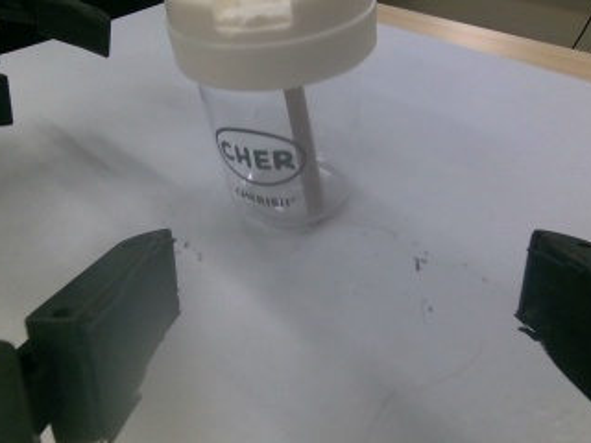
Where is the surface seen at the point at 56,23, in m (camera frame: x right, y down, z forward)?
(-0.133, -0.111, 0.227)

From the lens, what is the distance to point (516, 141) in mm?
245

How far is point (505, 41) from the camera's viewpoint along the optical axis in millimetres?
397

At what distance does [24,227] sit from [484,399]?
248mm

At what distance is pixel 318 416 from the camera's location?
145mm

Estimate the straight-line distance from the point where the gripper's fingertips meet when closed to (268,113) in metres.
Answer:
0.069

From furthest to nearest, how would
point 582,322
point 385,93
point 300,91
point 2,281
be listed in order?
point 385,93 → point 2,281 → point 300,91 → point 582,322

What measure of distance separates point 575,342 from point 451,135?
0.662 ft

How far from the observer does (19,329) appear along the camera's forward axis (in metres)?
0.186

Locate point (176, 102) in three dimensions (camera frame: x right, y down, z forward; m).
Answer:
(-0.093, -0.094, 0.319)

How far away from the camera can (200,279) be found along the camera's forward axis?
194 mm

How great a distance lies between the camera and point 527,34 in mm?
1264

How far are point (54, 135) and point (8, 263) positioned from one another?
0.125 m

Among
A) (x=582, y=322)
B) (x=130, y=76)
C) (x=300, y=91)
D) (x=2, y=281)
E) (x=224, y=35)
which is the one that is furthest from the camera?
(x=130, y=76)

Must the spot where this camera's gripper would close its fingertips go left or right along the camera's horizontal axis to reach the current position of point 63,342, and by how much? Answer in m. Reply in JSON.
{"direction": "left", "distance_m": 0.048}

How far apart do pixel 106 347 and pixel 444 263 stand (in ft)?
0.515

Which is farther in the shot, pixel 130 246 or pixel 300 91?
pixel 300 91

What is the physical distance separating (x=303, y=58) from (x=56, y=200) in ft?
0.627

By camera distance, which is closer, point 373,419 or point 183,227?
point 373,419

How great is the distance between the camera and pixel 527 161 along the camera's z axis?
230 mm

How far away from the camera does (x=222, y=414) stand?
14.9 cm

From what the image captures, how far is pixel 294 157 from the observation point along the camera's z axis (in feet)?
0.559

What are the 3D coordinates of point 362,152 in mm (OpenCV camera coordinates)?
(43, -44, 251)

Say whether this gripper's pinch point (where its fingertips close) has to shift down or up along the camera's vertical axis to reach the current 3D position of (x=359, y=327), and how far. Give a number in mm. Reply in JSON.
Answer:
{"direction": "down", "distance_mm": 38}

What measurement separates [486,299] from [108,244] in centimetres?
19.0

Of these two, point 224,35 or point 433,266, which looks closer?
point 224,35

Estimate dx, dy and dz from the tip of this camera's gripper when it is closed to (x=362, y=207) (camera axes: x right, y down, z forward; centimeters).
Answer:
(2.3, -1.4, 10.5)
